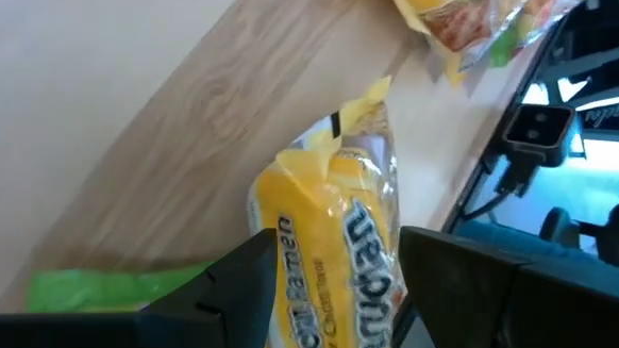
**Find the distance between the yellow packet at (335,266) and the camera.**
Approximately 12.3 centimetres.

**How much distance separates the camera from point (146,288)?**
12.9 centimetres.

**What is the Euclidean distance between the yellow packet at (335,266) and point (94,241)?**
Approximately 9.2 centimetres.

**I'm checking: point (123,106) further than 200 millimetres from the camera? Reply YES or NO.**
NO

